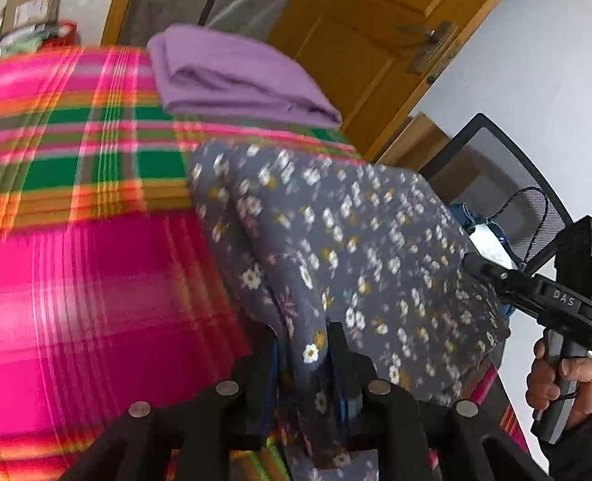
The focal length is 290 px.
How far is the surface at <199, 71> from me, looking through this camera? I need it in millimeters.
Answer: 229
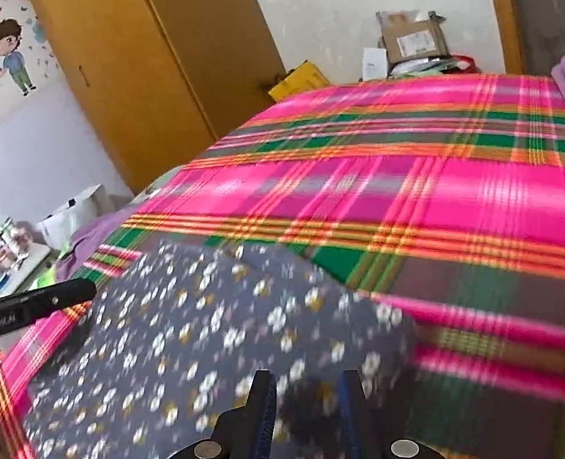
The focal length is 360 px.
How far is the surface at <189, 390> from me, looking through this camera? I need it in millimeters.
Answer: 157
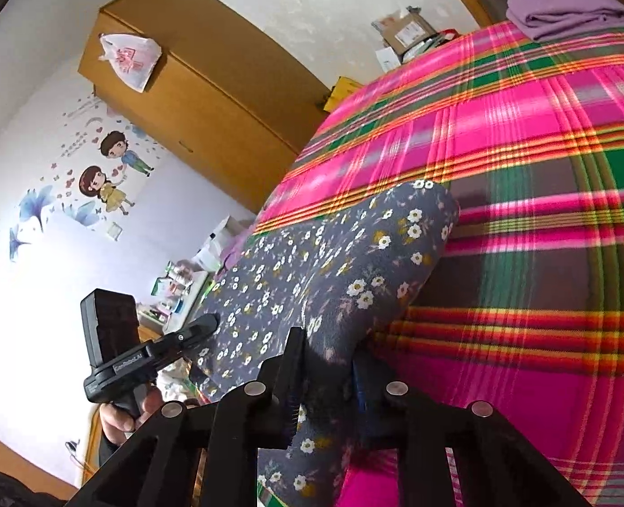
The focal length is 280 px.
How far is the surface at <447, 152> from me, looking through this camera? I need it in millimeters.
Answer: 232
